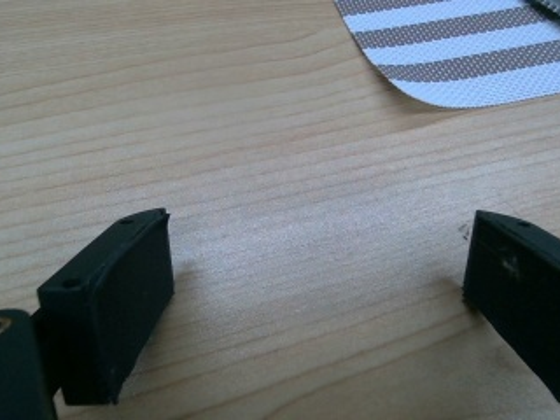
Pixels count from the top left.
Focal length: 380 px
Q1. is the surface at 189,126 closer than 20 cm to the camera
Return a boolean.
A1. true

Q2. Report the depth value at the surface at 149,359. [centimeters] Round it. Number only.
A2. 9

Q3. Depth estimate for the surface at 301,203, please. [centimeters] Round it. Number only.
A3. 12

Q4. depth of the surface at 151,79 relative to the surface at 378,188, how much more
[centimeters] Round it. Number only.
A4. 2

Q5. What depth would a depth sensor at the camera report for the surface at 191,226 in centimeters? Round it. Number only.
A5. 11

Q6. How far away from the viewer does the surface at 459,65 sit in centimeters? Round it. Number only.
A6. 14

